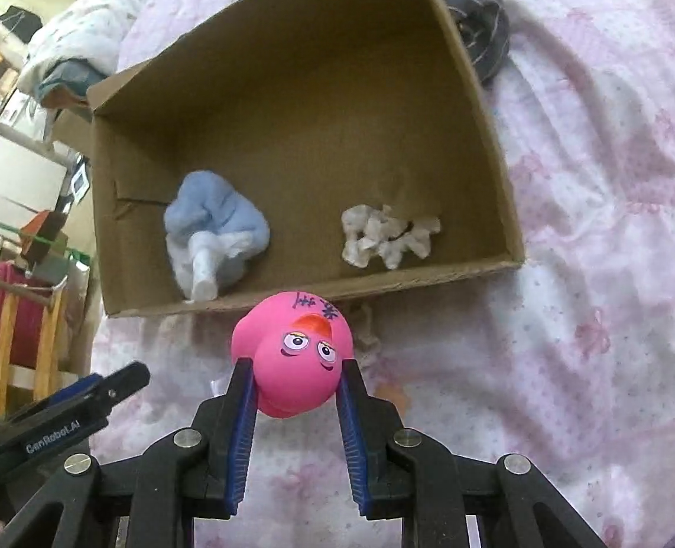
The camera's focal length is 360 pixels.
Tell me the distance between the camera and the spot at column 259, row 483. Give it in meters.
0.22 m

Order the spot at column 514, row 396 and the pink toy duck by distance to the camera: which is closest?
The pink toy duck

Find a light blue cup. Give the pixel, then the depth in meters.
Light blue cup not found

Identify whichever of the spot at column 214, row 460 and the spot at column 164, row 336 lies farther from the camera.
The spot at column 164, row 336

